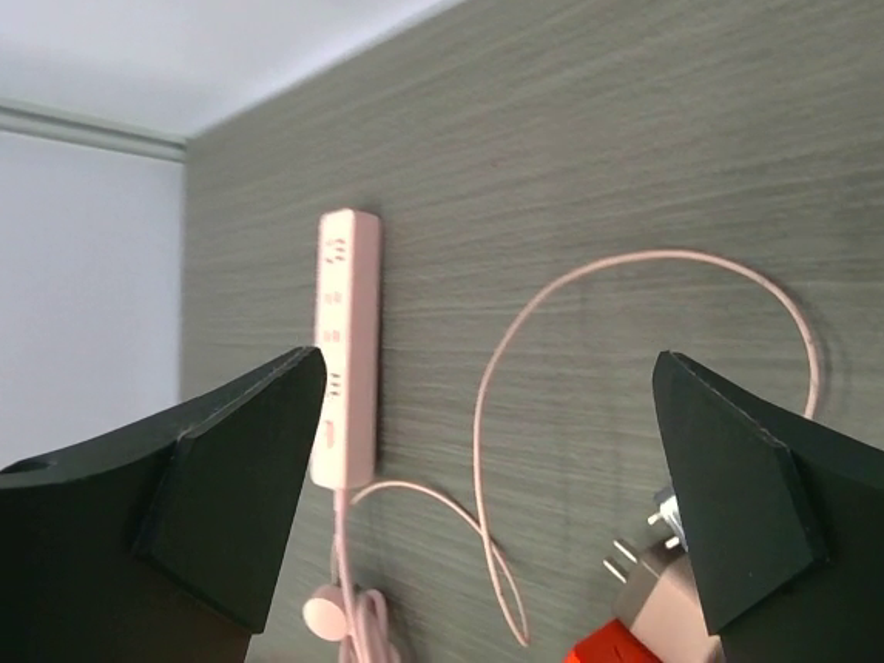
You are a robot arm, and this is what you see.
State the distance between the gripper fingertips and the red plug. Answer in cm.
About 19.7 cm straight-line.

